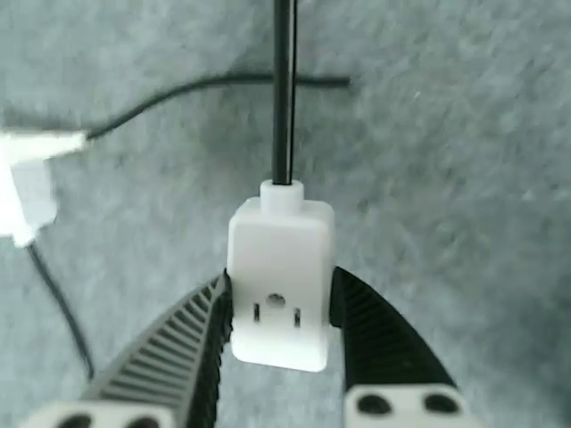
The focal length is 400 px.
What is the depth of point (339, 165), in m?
0.179
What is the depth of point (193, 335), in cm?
9.7
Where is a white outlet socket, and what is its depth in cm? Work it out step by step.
Position in the image: (281, 285)
Endpoints: (280, 185), (280, 366)
Size in pixels = 366 − 185 = 181 px
Real size ≈ 5.6 cm
Depth = focal length × real size ÷ size in pixels = 400 × 5.6 ÷ 181 = 12.4 cm
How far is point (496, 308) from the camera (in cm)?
17.1
